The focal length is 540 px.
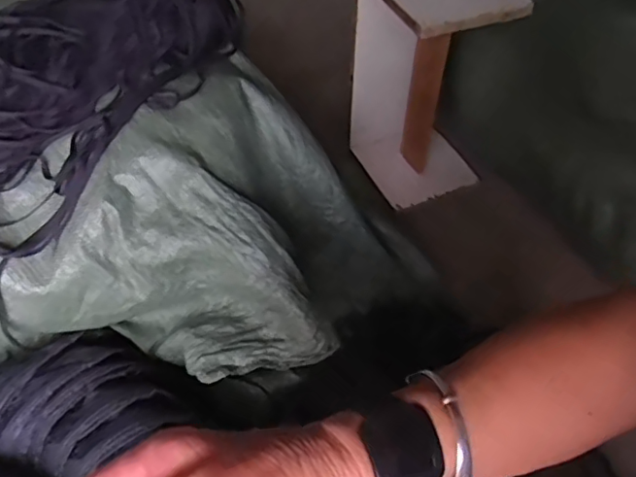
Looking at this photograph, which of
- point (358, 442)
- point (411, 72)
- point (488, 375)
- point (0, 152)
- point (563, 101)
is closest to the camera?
point (358, 442)

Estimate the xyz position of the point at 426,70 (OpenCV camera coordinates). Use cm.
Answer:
(20.4, -31.5, 99.8)

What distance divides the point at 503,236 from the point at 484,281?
0.351 ft

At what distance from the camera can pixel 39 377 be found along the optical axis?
0.727 m

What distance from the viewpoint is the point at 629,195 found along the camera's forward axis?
36.38 inches

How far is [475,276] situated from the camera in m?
1.155

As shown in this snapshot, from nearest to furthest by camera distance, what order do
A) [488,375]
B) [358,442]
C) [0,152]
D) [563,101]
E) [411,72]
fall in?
1. [358,442]
2. [488,375]
3. [0,152]
4. [563,101]
5. [411,72]

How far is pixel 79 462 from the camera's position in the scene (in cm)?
65.7

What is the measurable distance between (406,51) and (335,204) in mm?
312

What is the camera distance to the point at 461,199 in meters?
1.206

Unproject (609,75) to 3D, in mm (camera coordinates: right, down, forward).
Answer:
(485, -271, 865)

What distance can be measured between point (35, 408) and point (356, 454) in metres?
0.585

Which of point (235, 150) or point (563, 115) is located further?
point (563, 115)

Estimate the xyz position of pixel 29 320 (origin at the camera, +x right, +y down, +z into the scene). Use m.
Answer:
(-0.353, 0.100, 0.702)

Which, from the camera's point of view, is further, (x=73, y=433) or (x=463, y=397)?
(x=73, y=433)

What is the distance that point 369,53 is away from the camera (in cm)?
100.4

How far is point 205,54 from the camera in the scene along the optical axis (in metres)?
0.788

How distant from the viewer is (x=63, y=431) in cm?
68.8

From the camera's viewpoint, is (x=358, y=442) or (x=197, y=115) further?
(x=197, y=115)

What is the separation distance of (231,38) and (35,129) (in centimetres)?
30.5

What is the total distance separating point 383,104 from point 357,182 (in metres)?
0.179

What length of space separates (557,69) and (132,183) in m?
0.709

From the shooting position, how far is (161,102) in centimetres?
71.5
